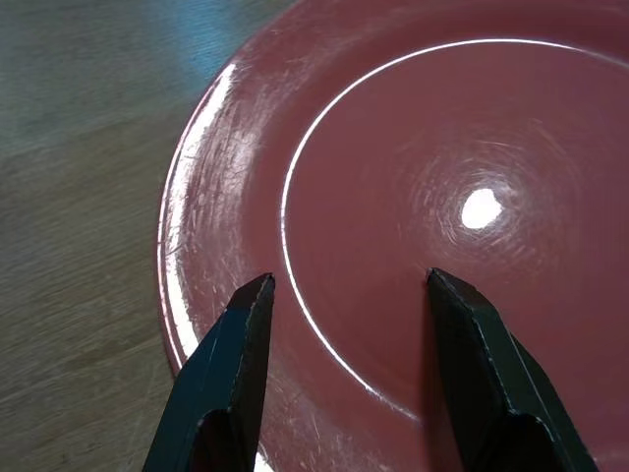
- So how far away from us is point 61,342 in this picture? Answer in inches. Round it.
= 4
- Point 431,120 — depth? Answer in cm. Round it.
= 13
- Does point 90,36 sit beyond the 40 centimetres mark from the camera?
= No
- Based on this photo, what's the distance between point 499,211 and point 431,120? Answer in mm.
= 37
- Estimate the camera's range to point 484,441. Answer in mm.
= 71
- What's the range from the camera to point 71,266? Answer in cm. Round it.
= 12
